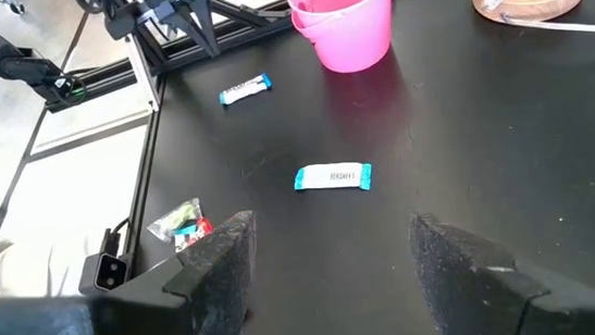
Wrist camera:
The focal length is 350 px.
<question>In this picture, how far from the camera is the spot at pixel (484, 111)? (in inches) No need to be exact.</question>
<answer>17 inches</answer>
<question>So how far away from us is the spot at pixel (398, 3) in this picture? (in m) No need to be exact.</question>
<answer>0.59 metres</answer>
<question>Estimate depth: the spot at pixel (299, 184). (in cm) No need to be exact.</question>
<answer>45 centimetres</answer>
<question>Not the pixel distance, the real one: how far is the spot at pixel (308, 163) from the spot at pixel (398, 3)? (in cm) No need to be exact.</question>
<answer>34 centimetres</answer>
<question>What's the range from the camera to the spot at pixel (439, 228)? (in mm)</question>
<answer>88 millimetres</answer>
